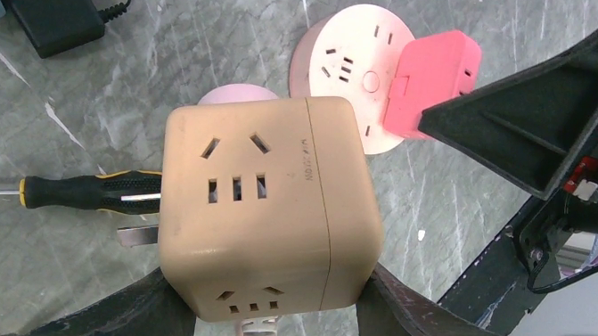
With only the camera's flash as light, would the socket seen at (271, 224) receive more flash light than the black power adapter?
Yes

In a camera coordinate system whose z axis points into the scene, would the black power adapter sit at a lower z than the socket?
No

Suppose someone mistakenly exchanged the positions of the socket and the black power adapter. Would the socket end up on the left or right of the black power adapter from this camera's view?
Left

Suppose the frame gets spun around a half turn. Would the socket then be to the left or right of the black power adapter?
Left

